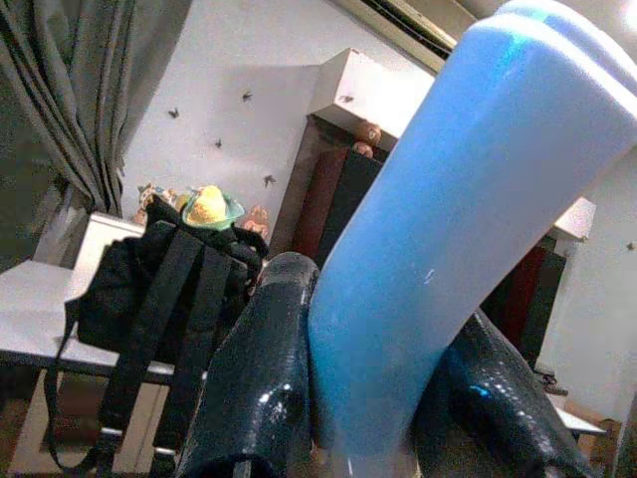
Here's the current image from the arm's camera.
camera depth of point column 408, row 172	59 mm
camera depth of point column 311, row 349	65 mm
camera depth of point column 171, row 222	640 mm
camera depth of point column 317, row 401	65 mm
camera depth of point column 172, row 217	641 mm
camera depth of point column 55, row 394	578 mm
